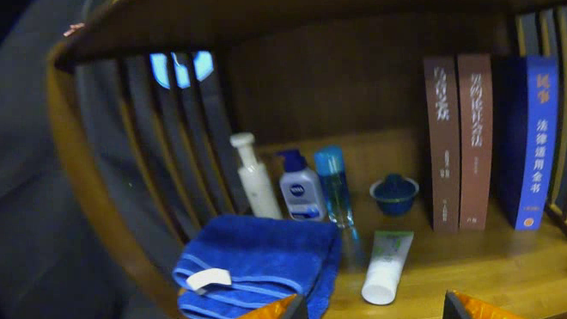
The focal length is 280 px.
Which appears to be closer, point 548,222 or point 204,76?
point 548,222

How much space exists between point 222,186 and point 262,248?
0.191m

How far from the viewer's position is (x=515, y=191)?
0.878 ft

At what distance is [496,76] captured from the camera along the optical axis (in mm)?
302

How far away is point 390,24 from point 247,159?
1.076 ft

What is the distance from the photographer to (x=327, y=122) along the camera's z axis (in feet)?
1.587

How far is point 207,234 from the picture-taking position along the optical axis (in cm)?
34.2

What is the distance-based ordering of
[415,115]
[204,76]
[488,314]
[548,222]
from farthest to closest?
[204,76]
[415,115]
[548,222]
[488,314]

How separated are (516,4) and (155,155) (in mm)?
557

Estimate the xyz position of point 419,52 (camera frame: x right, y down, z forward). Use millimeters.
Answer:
(201, -204, 385)

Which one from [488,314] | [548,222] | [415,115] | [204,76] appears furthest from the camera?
[204,76]

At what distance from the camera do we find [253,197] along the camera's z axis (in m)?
0.428

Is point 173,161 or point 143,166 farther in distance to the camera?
point 173,161

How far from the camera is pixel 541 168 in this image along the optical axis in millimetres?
225

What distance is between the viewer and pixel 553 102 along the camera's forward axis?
0.630 ft

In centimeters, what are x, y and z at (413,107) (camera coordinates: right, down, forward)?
(20.8, -10.3, 42.2)

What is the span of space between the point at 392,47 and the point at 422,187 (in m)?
0.282

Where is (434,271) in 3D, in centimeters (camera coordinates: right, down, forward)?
(16.9, 15.0, 26.8)

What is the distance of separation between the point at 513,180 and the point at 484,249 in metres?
0.117

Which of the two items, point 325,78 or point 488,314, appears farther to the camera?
point 325,78

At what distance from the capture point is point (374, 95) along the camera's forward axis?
1.436 feet

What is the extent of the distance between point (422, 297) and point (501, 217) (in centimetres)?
19.8

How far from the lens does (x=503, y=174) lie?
1.036 ft
